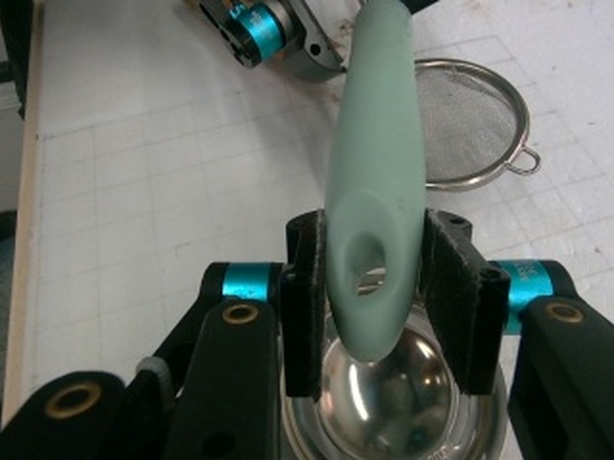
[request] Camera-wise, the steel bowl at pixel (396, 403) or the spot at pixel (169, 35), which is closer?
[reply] the steel bowl at pixel (396, 403)
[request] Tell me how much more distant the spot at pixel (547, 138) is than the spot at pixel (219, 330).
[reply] 4.7 inches
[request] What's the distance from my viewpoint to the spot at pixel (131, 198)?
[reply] 7.3 inches
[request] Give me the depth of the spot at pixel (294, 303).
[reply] 2.7 inches
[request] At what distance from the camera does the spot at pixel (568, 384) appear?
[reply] 2.0 inches
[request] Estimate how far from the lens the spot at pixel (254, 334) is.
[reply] 2.5 inches
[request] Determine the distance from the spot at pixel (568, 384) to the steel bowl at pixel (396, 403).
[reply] 3.3 inches
